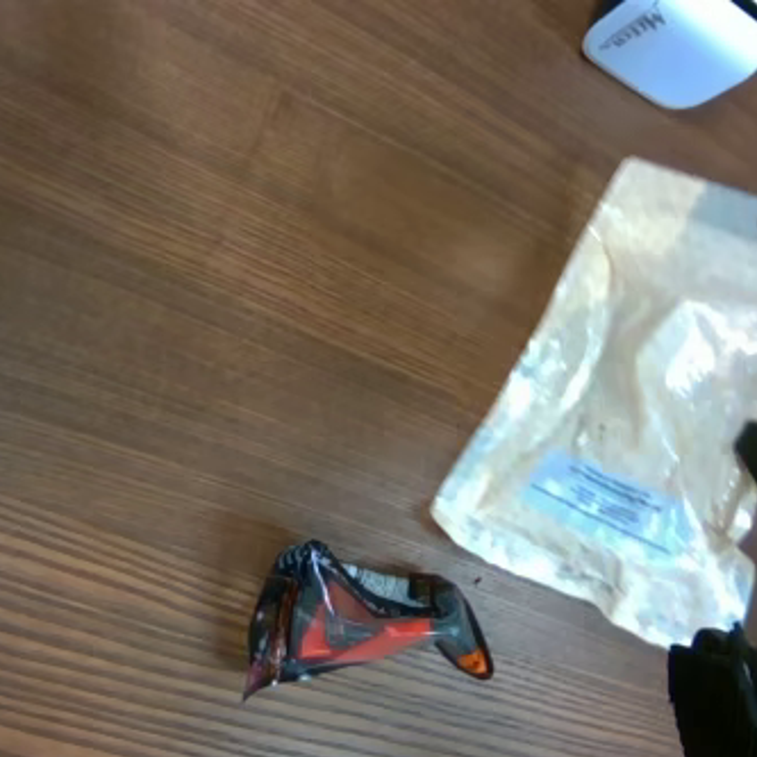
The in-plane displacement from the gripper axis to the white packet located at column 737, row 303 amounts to 20 centimetres to the right and 4 centimetres down.
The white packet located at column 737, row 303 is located 34 centimetres from the end effector's fingertips.
